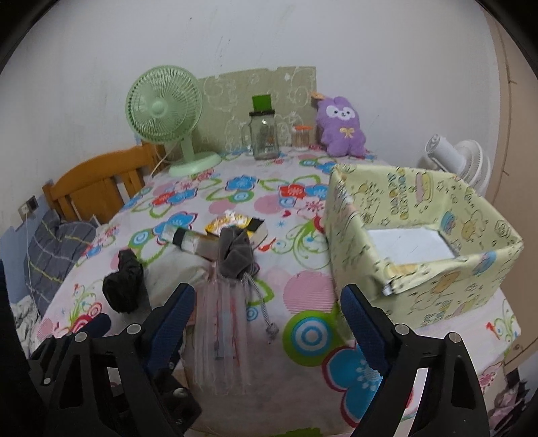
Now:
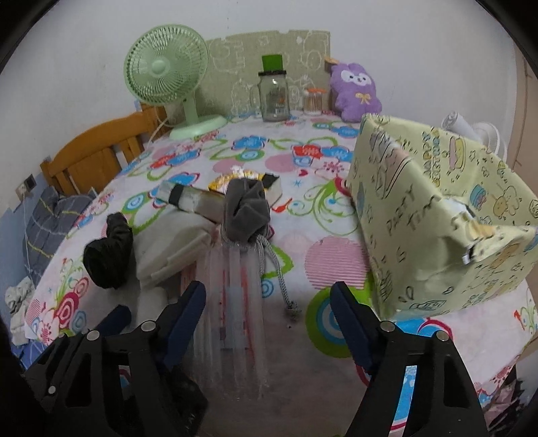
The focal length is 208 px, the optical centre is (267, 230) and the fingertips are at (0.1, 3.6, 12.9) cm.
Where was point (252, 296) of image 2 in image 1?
[239, 319]
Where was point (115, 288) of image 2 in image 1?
[128, 313]
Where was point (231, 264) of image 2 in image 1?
[223, 295]
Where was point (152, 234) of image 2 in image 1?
[160, 269]
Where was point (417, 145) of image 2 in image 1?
[383, 186]
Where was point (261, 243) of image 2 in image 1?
[246, 279]
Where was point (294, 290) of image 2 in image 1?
[274, 314]
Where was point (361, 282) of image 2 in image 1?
[329, 307]
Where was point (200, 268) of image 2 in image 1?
[200, 298]
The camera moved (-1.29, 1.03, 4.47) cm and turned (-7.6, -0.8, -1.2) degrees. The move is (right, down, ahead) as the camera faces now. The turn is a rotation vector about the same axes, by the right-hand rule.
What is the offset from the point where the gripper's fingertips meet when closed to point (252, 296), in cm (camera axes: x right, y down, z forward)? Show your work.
Same point in image 1: (239, 319)
Lens distortion: too large to triangulate
Estimated depth ~ 12.7 cm
Right of the camera ~ -0.9 cm
Down from the camera ~ 4.2 cm
From the fingertips = (right, down, depth) - fingertips = (-0.9, 4.2, 12.7) - (0.1, 3.6, 12.9) = (-1.0, 0.6, -0.2) cm
Between the fingers? yes
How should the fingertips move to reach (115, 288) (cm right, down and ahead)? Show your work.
Same point in image 1: (128, 313)
Lens distortion: large, but it has little effect on this depth
Corrected for the turn = (128, 313) rotated by (7.6, 0.8, 1.2) degrees = (136, 279)
Shift in x = 136 - 115 = 21 px
Pixels from centre = 136 - 267 = -131 px
Depth = (focal length * move right - pixels from centre * move ahead) / shift = (208 * (-1.29) - (-131) * 4.47) / 21 = (-268.32 - (-585.57)) / 21 = 317.25 / 21 = 15.1 cm
Right of the camera ~ -14.4 cm
Down from the camera ~ 5.5 cm
From the fingertips = (right, down, depth) - fingertips = (-14.4, 5.5, 15.1) - (0.1, 3.6, 12.9) = (-14.5, 1.9, 2.2) cm
Between the fingers? no
